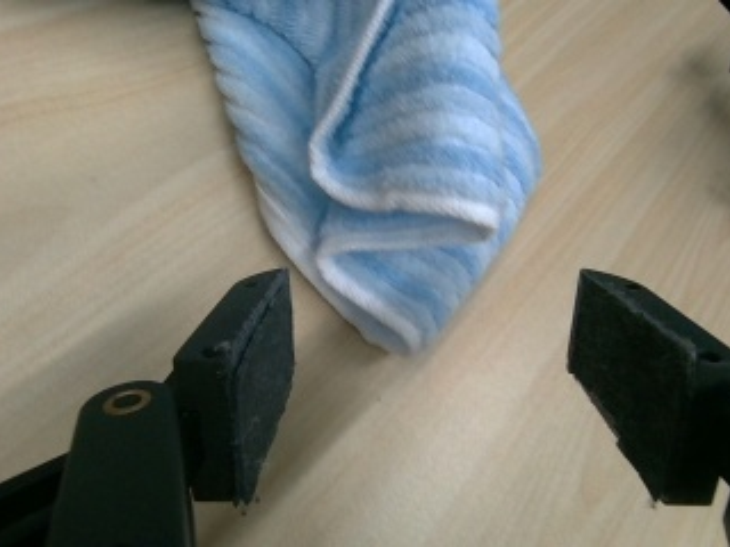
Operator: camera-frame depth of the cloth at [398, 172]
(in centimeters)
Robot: around 12.0 centimetres
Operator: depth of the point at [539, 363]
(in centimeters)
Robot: around 16.8 centimetres
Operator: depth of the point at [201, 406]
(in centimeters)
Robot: around 7.0 centimetres
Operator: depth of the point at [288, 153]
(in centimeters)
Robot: around 14.9 centimetres
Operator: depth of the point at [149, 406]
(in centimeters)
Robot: around 6.6 centimetres
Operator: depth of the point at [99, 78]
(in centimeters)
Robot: around 14.9 centimetres
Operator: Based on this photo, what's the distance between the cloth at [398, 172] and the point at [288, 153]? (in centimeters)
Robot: around 4.4 centimetres
